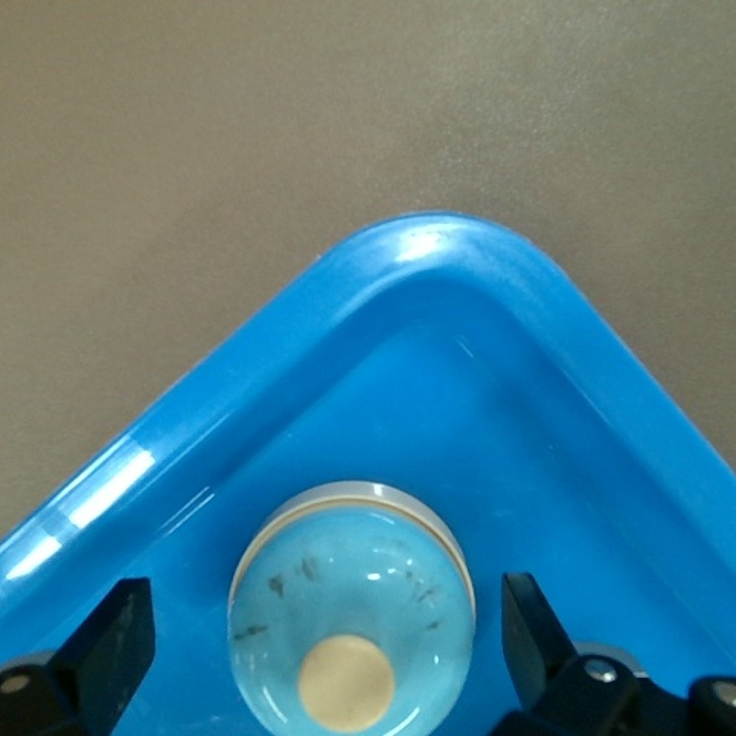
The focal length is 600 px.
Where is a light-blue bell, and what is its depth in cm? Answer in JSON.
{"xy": [351, 600], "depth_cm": 12.9}
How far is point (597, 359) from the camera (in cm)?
13.2
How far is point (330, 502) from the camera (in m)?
0.144
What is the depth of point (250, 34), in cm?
16.2
